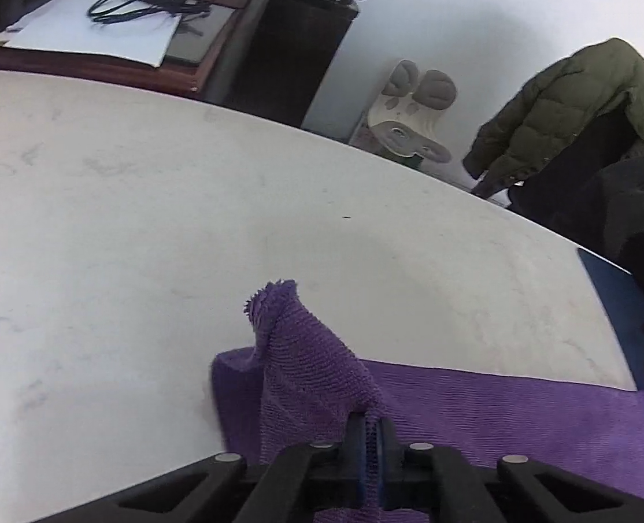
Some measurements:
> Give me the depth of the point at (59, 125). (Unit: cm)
27.8 cm
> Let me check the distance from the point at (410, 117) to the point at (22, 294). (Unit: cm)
187.2 cm
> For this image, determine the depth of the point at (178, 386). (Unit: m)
0.192 m
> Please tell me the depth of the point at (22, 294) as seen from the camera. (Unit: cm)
18.7 cm
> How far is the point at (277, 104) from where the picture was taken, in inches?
60.6 in
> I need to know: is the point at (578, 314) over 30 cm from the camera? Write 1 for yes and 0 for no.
1
